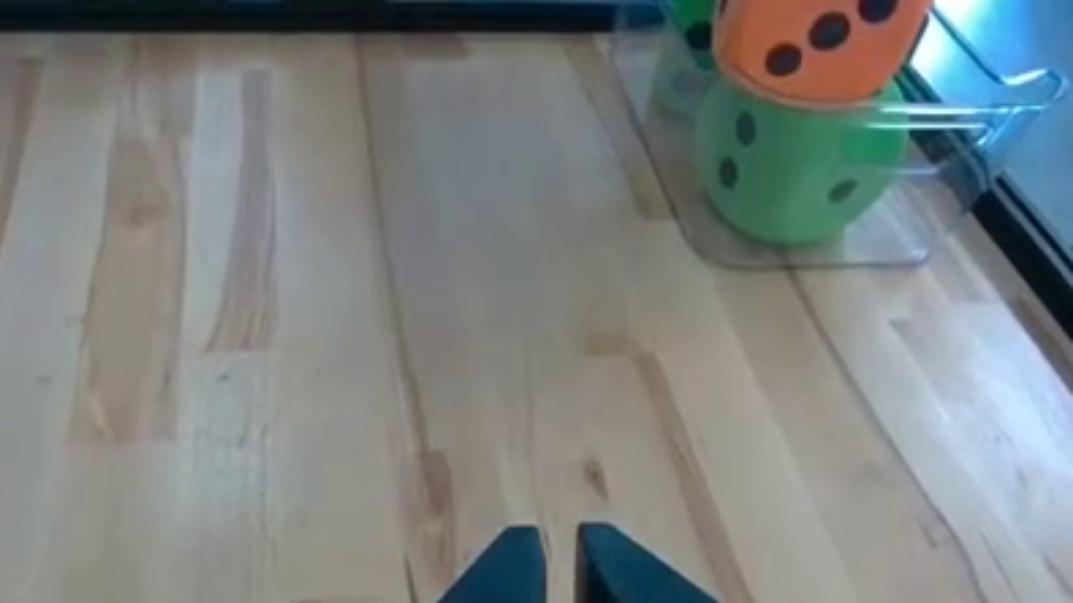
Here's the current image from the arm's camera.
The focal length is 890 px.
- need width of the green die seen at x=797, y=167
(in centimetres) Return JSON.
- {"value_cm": 9.8}
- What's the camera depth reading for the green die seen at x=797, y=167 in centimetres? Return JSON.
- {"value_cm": 44.2}
